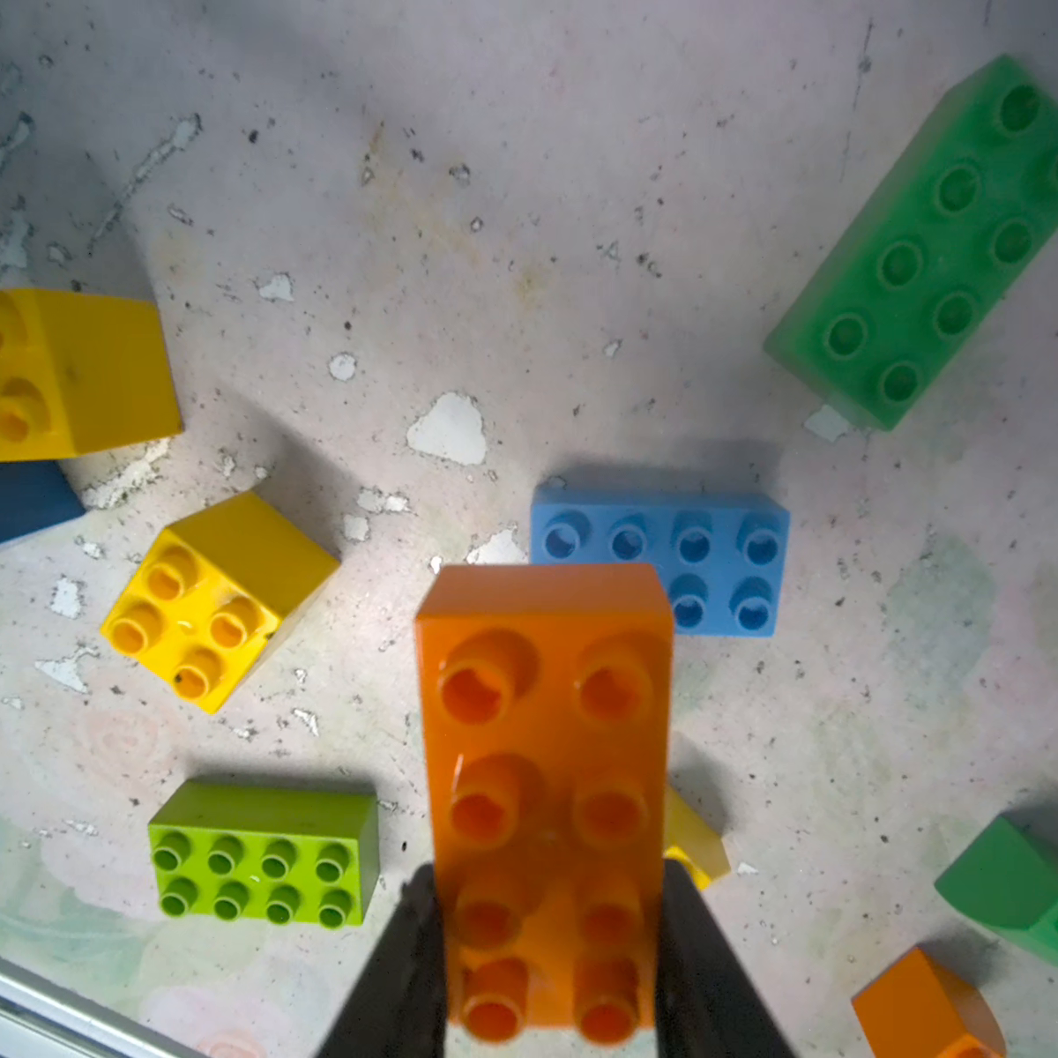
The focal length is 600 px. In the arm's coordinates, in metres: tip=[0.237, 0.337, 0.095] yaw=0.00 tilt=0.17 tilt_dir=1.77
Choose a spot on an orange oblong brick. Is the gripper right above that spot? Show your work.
Orange oblong brick: pixel (543, 713)
Going straight down, the gripper lands at: (540, 888)
Offset right in the image ≈ 0.001 m
Offset up in the image ≈ 0.037 m
Image right, in the arm's axes = (cos(yaw), sin(yaw)) = (cos(0.00), sin(0.00)) = (1.000, 0.000)
Image up, in the arm's axes = (-sin(yaw), cos(yaw)) = (0.000, 1.000)
Move = offset right × image right + offset up × image up = 0.001 × (1.000, 0.000) + 0.037 × (0.000, 1.000) = (0.001, 0.037) m
Goal = tip + move = (0.237, 0.337) + (0.001, 0.037) = (0.238, 0.374) m
Length of the move = √(0.001² + 0.037²) = 0.037 m
Lined up (within 0.02 m)? 0.037 ≥ 0.02, so no
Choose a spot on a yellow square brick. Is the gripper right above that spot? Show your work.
Yellow square brick: pixel (48, 377)
Going straight down, the gripper lands at: (540, 888)
Offset right in the image ≈ -0.103 m
Offset up in the image ≈ 0.072 m
Image right, in the arm's axes = (cos(yaw), sin(yaw)) = (cos(0.00), sin(0.00)) = (1.000, 0.000)
Image up, in the arm's axes = (-sin(yaw), cos(yaw)) = (0.000, 1.000)
Move = offset right × image right + offset up × image up = -0.103 × (1.000, 0.000) + 0.072 × (0.000, 1.000) = (-0.103, 0.072) m
Goal = tip + move = (0.237, 0.337) + (-0.103, 0.072) = (0.134, 0.409) m
Length of the move = √((-0.103)² + 0.072²) = 0.126 m
Lined up (within 0.02 m)? 0.126 ≥ 0.02, so no
